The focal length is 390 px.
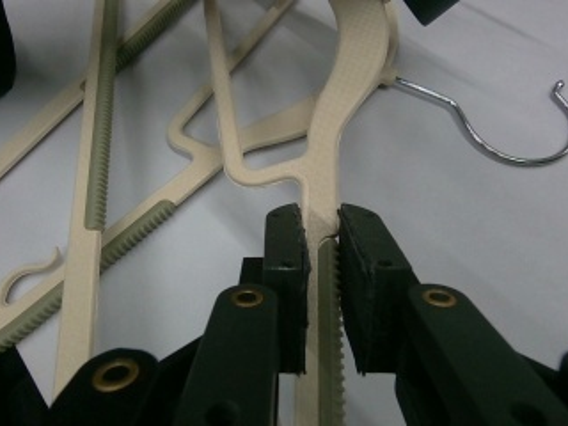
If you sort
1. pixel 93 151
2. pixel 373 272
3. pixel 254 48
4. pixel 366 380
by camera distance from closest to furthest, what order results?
pixel 373 272
pixel 366 380
pixel 93 151
pixel 254 48

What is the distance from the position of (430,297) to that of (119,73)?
18.1 centimetres

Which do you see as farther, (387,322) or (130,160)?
(130,160)

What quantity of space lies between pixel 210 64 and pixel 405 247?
0.125 m

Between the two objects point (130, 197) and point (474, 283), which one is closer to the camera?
point (474, 283)

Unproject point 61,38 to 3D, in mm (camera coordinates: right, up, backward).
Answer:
(-119, 93, -204)

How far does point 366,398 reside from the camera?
0.117 metres

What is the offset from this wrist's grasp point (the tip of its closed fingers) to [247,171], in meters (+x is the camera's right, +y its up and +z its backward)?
(-0.022, 0.023, -0.022)

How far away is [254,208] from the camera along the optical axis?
14.9 centimetres

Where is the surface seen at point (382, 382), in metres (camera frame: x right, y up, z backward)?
(0.030, -0.051, -0.116)

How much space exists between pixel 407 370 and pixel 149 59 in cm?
18.4

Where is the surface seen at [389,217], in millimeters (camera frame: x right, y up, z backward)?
(40, -2, -146)

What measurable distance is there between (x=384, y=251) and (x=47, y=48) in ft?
0.693

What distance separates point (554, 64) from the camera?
176 millimetres

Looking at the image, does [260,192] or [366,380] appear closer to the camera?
[366,380]

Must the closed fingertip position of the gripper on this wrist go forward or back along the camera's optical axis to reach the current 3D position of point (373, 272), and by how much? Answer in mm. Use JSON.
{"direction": "back", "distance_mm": 40}

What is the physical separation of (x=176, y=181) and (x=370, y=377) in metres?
0.100

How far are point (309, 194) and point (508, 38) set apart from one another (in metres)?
0.152

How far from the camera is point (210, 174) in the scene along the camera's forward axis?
0.507ft

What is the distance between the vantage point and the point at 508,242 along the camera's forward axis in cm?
13.8

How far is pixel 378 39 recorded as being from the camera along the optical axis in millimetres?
129

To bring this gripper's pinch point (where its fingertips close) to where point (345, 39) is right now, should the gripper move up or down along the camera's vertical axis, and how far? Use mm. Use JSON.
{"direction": "up", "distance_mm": 67}

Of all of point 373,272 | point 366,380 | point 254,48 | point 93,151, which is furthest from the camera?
point 254,48

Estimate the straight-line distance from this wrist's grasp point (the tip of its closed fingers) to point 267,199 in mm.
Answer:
43

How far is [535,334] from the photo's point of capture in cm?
12.3

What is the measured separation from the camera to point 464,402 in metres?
0.047

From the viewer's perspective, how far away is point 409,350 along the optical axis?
0.070 meters
